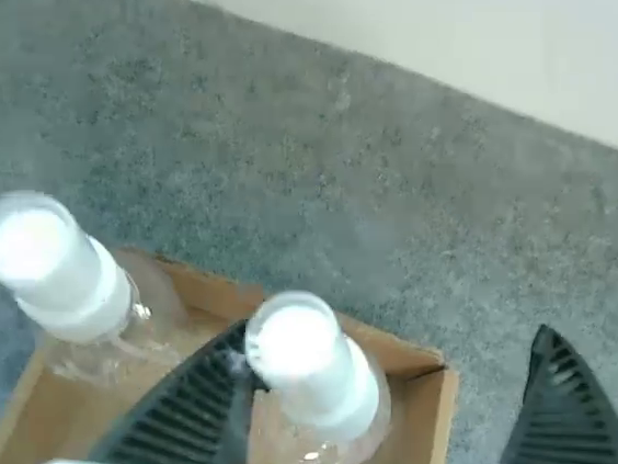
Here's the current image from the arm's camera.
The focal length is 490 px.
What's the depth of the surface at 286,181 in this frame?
Around 0.265 m.
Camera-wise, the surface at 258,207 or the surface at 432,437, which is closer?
The surface at 432,437 is the nearer one.
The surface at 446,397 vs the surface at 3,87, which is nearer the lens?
Should be the surface at 446,397.
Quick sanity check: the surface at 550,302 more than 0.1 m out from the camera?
Yes
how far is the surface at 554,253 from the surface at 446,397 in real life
~0.118 m
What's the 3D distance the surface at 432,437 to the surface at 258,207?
Roughly 0.137 m.
